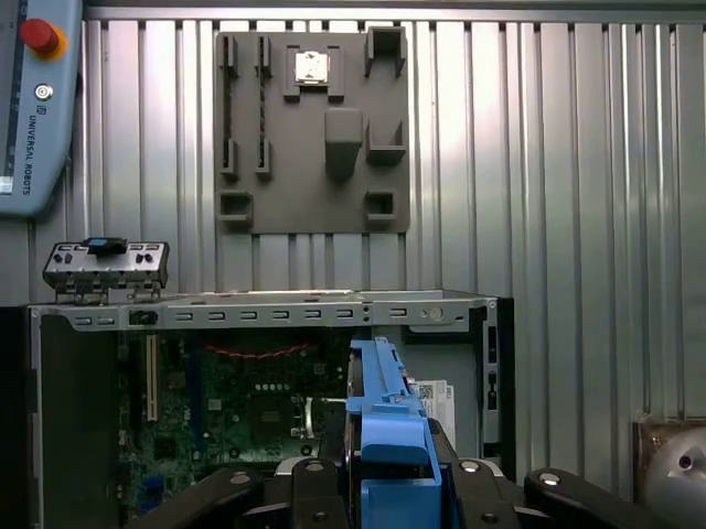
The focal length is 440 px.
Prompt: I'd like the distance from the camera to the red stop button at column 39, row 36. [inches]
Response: 16.1 inches.

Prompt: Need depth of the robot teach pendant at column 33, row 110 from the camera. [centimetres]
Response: 42.6 centimetres.

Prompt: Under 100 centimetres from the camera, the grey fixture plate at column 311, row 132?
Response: Yes.

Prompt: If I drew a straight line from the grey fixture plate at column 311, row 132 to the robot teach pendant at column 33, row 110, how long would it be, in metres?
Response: 0.274 metres.

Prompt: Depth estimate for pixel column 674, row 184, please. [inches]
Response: 19.5 inches.

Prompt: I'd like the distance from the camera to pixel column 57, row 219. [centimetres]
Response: 45.9 centimetres.

